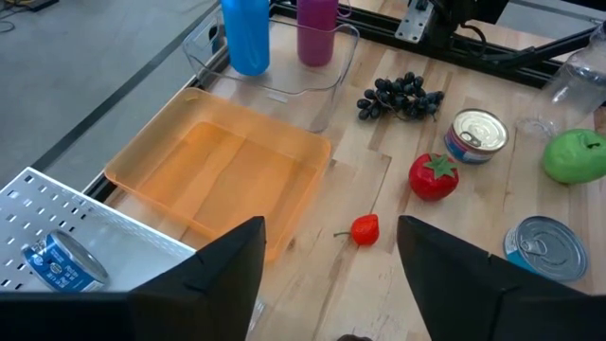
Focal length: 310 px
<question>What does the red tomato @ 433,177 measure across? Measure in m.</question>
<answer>0.065</answer>
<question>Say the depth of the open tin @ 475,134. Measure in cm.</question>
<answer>47.1</answer>
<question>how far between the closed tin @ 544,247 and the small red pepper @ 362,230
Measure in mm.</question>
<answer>234</answer>
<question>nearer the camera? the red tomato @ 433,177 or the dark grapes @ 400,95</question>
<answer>red tomato</answer>
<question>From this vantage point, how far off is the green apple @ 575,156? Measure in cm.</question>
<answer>43.1</answer>
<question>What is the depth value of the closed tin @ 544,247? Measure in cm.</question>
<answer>38.7</answer>
